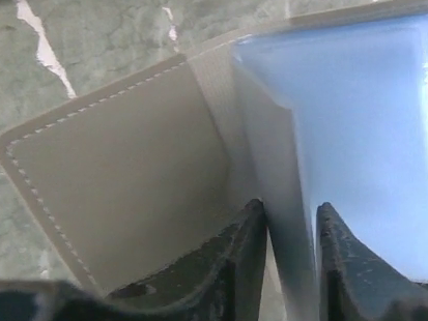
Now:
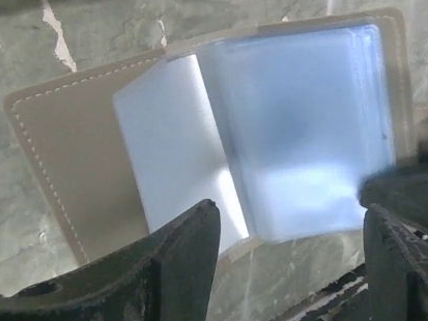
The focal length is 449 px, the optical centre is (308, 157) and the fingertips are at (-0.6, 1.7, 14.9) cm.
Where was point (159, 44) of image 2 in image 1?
[166, 37]
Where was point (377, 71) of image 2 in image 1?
out of view
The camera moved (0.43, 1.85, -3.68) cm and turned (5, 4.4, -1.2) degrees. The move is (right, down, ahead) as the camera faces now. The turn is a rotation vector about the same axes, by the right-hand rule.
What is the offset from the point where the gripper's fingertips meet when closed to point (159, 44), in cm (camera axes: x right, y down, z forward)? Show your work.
Match in image 1: (166, 37)
Lens distortion: small
With the camera's turn undone = (166, 37) rotated by (-5, -4.4, 1.2) degrees = (132, 72)
Shift in y = 72 - 44 = 28 px
Pixels from centre = 72 - 157 = -85 px
Depth = (focal length * move down - pixels from centre * move ahead) / shift = (449 * 1.85 - (-85) * (-3.68)) / 28 = (830.65 - 312.8) / 28 = 517.85 / 28 = 18.5 cm
Right of the camera = (x - centre x) * depth / focal length = (159 - 308) * 18.5 / 449 = -6.1 cm
Down from the camera = (y - centre y) * depth / focal length = (44 - 157) * 18.5 / 449 = -4.7 cm
Offset = (right, down, depth) - fingertips = (-6.1, -4.7, 18.5) - (-0.6, 1.7, 14.9) = (-5.5, -6.4, 3.6) cm
Between the fingers? no
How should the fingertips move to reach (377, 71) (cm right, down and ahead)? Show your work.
Match in image 1: out of view, so can't triangulate
Depth ≈ 17.2 cm
Right of the camera = (x - centre x) * depth / focal length = (377 - 308) * 17.2 / 449 = 2.6 cm
Down from the camera = (y - centre y) * depth / focal length = (71 - 157) * 17.2 / 449 = -3.3 cm
Offset = (right, down, depth) - fingertips = (2.6, -3.3, 17.2) - (-0.6, 1.7, 14.9) = (3.2, -5.0, 2.3) cm
Between the fingers? no
